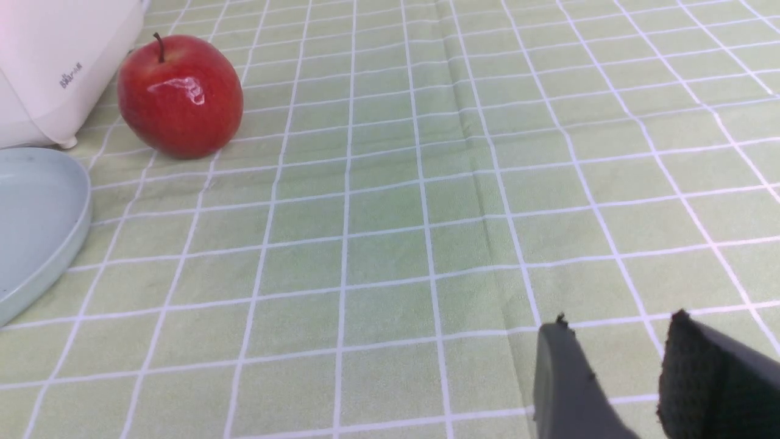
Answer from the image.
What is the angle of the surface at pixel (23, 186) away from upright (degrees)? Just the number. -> 84
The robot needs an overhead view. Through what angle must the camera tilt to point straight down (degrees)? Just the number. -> 48
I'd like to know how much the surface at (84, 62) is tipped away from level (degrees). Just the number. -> 88
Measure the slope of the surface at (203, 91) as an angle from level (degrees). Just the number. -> 66
